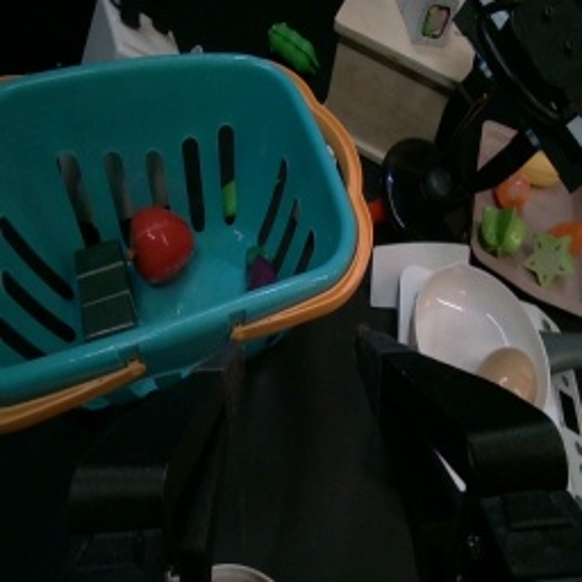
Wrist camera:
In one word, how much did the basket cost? Unknown
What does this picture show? A gripper's dark fingers reach over a black surface with a teal basket holding a shiny red object and a dark green block, next to a white pan and a tray of colourful toy-like food pieces.
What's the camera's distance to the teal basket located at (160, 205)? 0.340 m.
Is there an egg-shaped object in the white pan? Yes, there is.
